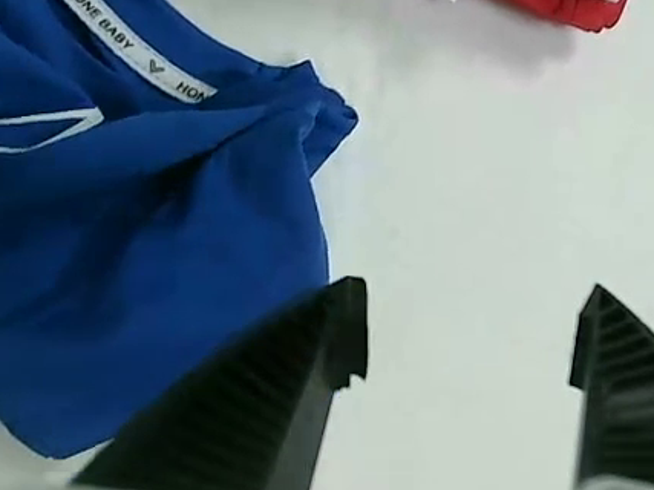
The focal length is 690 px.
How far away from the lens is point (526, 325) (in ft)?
0.910

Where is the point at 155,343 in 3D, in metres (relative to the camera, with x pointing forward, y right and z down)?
(0.228, -0.053, 0.031)

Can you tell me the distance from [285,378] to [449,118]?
0.192 m

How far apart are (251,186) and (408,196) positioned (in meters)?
0.067

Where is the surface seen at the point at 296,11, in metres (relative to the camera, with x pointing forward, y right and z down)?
(0.263, -0.012, -0.090)

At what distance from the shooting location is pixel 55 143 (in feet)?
0.737

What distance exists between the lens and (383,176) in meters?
0.267

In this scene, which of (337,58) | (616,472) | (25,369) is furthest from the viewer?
(337,58)

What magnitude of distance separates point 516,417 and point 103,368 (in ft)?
0.509

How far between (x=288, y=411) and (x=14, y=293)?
0.519 feet

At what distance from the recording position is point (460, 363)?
0.270 m

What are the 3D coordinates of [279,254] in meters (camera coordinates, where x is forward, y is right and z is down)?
(0.236, -0.016, 0.003)

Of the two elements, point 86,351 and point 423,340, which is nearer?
point 86,351

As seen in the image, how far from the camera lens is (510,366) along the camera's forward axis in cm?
27.5

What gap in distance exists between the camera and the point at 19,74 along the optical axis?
233 millimetres

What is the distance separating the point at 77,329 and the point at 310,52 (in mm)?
127

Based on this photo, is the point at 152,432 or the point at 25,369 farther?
the point at 25,369

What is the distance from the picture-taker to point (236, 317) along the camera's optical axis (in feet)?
0.769

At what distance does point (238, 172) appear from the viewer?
23.3 centimetres

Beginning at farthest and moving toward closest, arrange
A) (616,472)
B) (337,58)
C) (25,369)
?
(337,58)
(25,369)
(616,472)

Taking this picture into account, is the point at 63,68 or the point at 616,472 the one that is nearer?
the point at 616,472

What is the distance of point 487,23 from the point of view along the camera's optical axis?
28.0 cm

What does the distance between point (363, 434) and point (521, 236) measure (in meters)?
0.100
